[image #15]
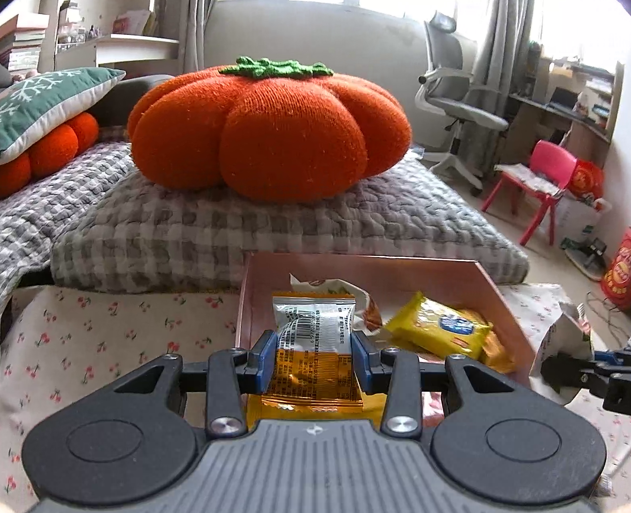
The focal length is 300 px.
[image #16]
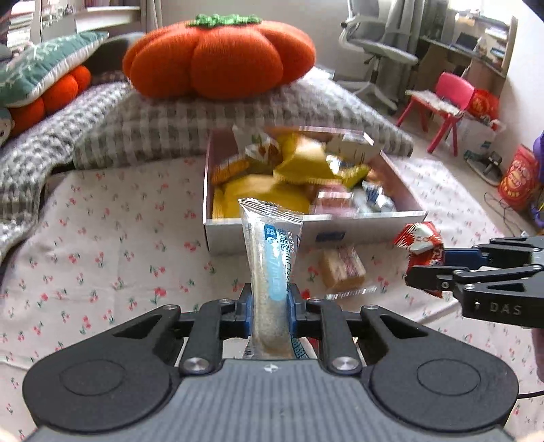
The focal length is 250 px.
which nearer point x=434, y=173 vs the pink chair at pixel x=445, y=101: Point x=434, y=173.
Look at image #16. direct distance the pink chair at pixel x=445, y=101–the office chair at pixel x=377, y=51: 0.56 metres.
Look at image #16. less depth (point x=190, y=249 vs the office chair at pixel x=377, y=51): Point x=190, y=249.
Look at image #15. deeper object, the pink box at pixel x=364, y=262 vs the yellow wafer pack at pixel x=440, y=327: The pink box.
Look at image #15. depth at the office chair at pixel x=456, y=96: 1.61 metres.
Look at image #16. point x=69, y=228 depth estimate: 0.26 metres.
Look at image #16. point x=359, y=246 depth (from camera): 0.28 metres.
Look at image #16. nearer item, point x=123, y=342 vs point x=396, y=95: Point x=123, y=342.
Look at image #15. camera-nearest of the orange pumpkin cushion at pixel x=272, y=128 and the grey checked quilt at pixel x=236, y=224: The orange pumpkin cushion.
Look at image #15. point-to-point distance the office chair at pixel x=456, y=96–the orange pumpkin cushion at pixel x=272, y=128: 1.94 metres.
